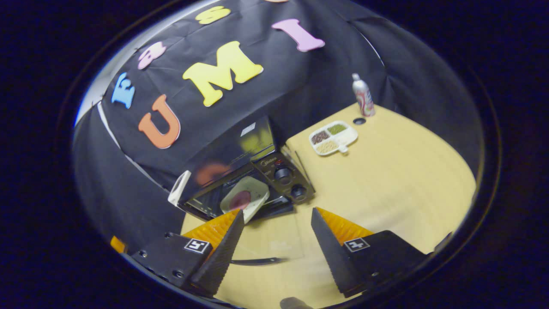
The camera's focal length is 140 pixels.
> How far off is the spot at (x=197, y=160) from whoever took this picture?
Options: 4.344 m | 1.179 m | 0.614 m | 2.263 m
0.614 m
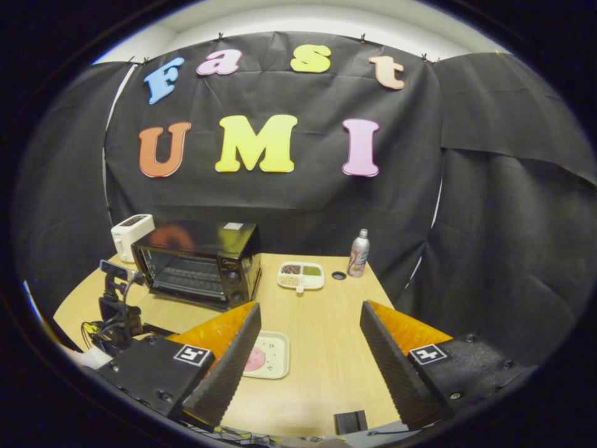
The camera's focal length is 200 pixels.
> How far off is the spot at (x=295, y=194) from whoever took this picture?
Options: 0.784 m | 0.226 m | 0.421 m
0.784 m
